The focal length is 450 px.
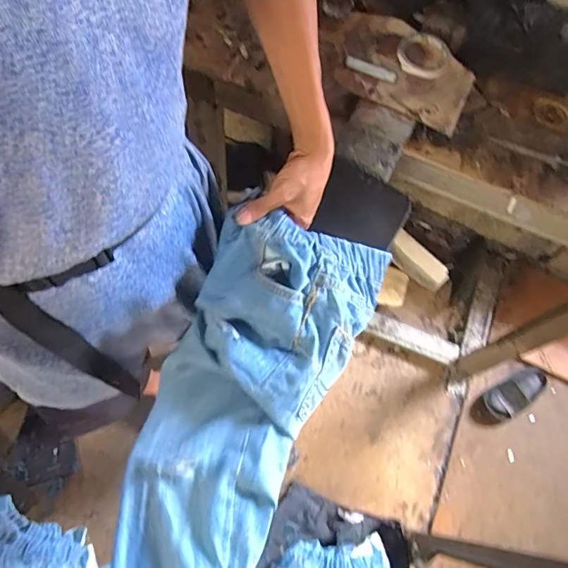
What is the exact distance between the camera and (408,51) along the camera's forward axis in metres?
0.75

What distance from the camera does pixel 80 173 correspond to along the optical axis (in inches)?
11.98

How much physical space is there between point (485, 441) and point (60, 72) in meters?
1.47

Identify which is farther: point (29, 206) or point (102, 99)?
point (29, 206)

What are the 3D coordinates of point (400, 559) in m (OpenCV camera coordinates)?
(0.317, 0.749, 1.216)

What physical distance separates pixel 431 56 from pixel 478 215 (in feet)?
2.93

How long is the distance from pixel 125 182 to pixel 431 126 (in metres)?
0.53

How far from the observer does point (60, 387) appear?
23.35 inches

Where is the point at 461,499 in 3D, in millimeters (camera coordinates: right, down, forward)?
(519, 630, 1305)

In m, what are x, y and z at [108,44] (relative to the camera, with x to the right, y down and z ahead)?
(-0.099, -0.135, 0.253)

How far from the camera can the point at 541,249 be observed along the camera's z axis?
1.47 metres

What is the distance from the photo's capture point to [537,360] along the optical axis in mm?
1420

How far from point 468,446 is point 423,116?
1067 mm

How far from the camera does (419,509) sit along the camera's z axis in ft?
4.23

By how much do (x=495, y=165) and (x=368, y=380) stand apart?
33.09 inches

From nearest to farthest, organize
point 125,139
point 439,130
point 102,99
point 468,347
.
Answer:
point 102,99 < point 125,139 < point 439,130 < point 468,347

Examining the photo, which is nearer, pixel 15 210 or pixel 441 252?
pixel 15 210

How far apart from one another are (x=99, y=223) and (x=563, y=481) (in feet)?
4.95

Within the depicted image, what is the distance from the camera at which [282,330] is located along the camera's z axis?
20.02 inches

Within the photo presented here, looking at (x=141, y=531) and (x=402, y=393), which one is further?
(x=402, y=393)

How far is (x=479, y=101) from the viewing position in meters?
0.77

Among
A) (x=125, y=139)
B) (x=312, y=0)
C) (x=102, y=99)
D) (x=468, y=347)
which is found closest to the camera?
(x=102, y=99)

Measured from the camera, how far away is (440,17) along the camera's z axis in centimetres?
82.7
